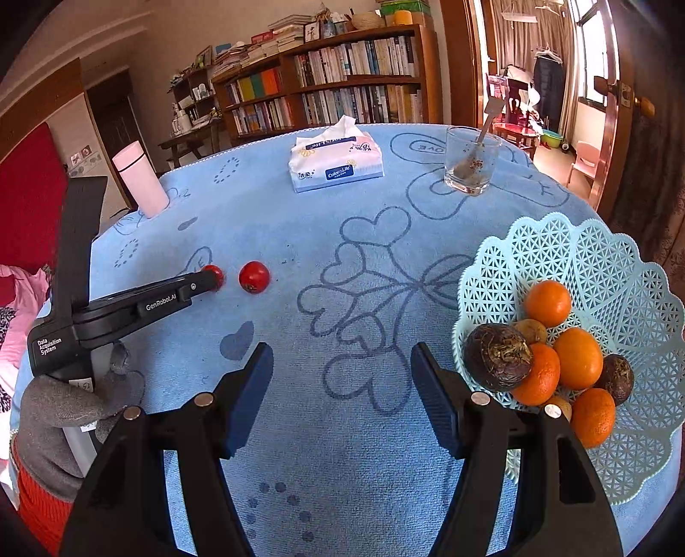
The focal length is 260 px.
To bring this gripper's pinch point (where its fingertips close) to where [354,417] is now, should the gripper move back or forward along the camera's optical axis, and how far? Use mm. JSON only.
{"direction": "forward", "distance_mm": 20}

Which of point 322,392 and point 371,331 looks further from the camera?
point 371,331

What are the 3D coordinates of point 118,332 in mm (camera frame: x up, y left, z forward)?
(-29, 126, 109)

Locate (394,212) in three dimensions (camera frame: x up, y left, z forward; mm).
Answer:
(74, -61, 277)

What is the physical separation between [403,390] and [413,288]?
0.085 metres

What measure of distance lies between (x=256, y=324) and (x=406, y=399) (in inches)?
5.23

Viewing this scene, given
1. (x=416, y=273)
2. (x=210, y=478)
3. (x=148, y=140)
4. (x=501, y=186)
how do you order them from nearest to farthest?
(x=210, y=478) < (x=416, y=273) < (x=501, y=186) < (x=148, y=140)

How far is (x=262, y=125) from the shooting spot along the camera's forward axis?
160.9 centimetres

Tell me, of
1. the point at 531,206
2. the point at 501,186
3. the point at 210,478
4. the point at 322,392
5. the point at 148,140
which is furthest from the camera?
the point at 148,140

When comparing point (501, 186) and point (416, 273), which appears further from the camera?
point (501, 186)

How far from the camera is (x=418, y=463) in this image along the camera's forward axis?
0.400ft

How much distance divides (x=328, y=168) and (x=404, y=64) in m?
1.027

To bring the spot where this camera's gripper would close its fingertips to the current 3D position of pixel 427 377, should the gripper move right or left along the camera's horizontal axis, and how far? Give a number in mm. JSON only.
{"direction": "right", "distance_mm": 33}

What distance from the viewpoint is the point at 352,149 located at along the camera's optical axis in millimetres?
320

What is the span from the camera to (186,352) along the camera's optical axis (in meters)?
0.201

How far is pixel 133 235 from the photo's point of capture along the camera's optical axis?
366mm

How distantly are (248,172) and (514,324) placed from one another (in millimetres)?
458

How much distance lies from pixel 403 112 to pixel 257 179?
3.242 feet

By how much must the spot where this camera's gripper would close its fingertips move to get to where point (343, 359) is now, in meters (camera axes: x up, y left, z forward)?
(-0.018, -0.002, 0.049)

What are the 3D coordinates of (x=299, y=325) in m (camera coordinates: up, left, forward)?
(-0.035, 0.032, 0.204)

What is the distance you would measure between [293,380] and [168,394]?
115mm

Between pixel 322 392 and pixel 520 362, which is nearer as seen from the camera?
pixel 520 362

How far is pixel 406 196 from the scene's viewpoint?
11.61 inches

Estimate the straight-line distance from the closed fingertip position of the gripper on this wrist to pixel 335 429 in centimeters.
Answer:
5.8

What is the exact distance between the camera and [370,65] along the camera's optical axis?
3.094ft

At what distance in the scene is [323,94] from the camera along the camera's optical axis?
3.944ft

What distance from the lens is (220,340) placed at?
20.6 centimetres
